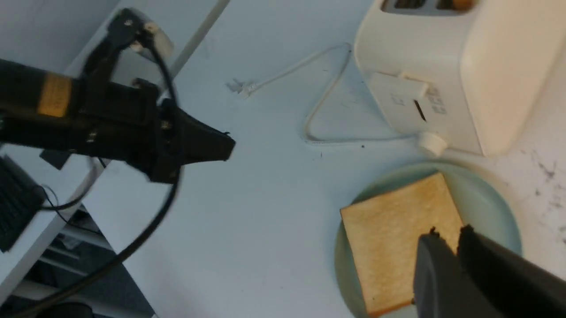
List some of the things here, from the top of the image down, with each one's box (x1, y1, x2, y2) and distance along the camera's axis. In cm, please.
1. white toaster: [354, 0, 566, 156], 31.1 cm
2. green plate: [335, 162, 522, 318], 41.7 cm
3. slice of bread: [341, 173, 463, 317], 41.8 cm

